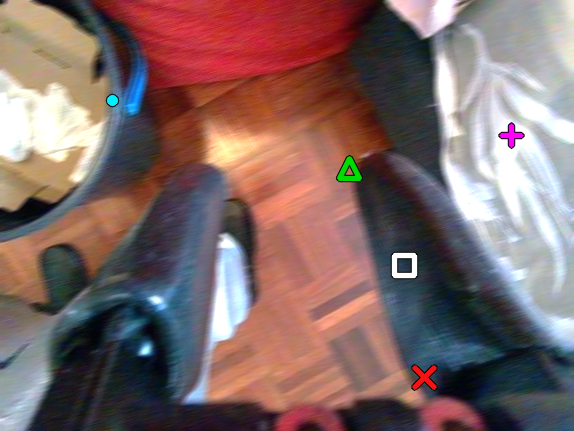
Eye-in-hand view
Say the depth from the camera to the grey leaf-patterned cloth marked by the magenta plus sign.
32 centimetres.
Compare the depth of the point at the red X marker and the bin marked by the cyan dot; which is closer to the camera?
The point at the red X marker.
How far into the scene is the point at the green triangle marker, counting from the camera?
66 centimetres.
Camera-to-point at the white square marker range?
7 centimetres.
